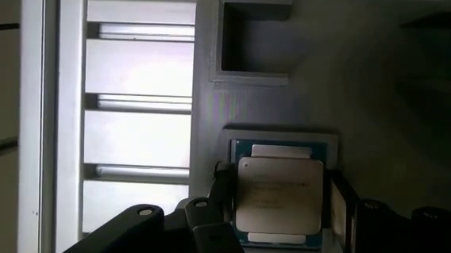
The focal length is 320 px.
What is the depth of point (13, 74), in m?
1.036
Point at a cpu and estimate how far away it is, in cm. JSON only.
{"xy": [280, 192], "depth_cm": 15.4}
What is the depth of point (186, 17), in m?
0.171
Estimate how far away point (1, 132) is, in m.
1.025
